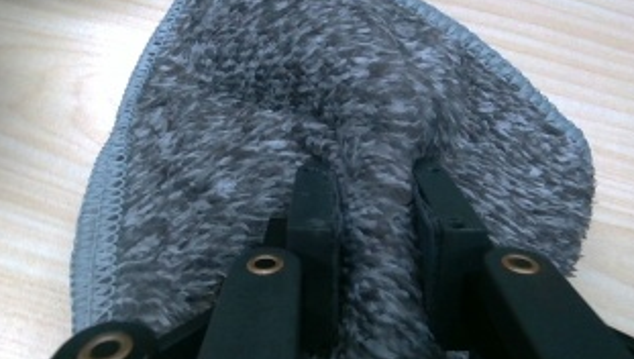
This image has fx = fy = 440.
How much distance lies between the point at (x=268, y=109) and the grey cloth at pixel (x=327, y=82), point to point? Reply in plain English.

Measured point to point, the point at (x=268, y=109) and the grey cloth at pixel (x=327, y=82) are 2.0 cm apart.

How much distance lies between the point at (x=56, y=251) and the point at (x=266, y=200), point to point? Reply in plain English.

Measured point to point, the point at (x=56, y=251) and the point at (x=266, y=200) are 8.7 cm apart.

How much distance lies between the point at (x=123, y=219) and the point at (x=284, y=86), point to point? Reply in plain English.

Measured point to point, the point at (x=123, y=219) and the point at (x=284, y=86) are 5.2 cm apart.

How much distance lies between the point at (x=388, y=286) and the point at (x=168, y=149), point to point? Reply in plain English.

Measured point to point, the point at (x=388, y=286) and the point at (x=168, y=149) are 6.8 cm apart.

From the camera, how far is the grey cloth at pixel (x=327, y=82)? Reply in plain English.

The grey cloth at pixel (x=327, y=82) appears at a camera distance of 11.1 cm.

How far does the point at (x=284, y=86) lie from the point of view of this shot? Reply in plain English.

The estimated depth of the point at (x=284, y=86) from the camera is 12.0 cm.

